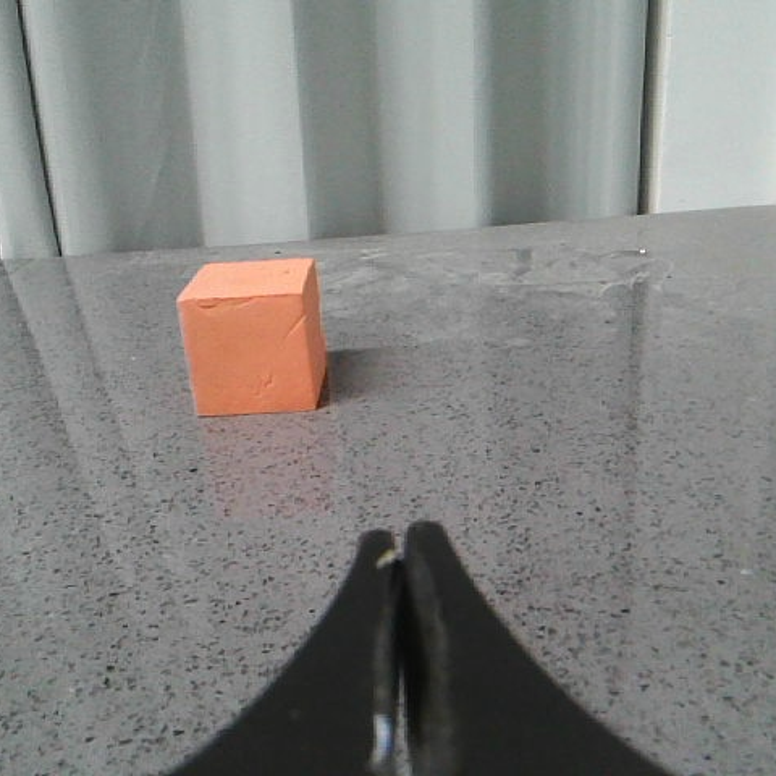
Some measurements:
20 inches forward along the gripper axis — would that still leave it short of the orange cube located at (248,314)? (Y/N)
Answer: N.
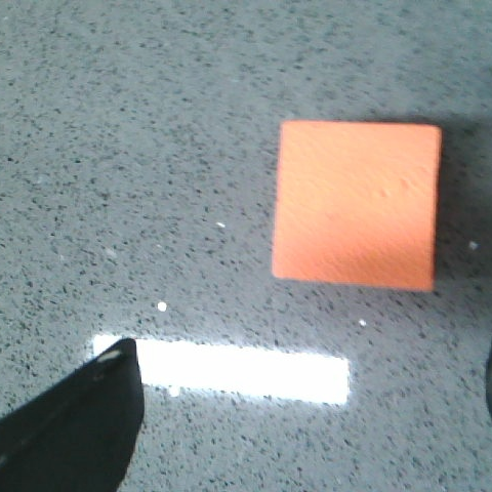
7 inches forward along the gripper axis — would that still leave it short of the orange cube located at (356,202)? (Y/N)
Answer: N.
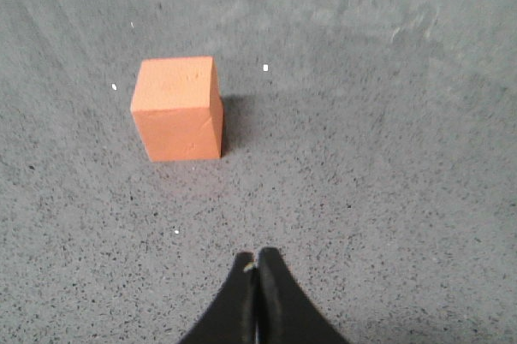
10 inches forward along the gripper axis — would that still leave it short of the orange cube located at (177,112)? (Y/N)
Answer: N.
